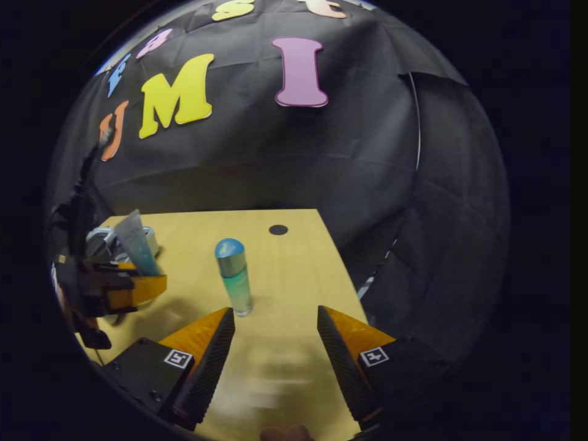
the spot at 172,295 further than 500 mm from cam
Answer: no
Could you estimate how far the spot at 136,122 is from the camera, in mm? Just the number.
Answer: 528
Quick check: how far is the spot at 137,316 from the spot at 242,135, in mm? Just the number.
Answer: 664
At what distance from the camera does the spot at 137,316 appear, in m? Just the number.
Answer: 0.273
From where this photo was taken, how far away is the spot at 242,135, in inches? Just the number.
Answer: 24.1
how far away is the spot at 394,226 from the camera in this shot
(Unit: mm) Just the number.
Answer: 878
